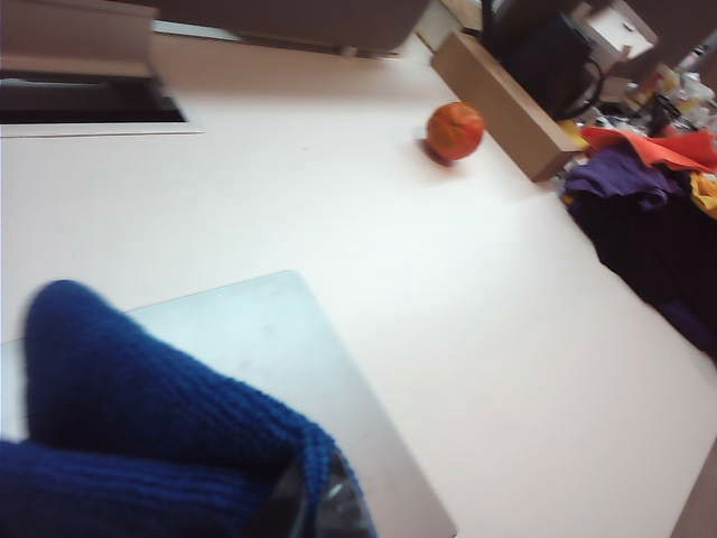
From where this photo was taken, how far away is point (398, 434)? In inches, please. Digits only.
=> 14.5
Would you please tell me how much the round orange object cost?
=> Sorry, the photo can't show that
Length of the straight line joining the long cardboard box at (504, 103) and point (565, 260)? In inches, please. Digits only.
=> 11.4
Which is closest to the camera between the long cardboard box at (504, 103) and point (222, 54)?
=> point (222, 54)
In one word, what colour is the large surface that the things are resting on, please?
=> White
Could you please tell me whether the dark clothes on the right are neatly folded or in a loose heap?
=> In a loose heap
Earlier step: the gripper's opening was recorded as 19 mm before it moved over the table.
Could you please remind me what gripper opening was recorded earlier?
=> It was 19 mm
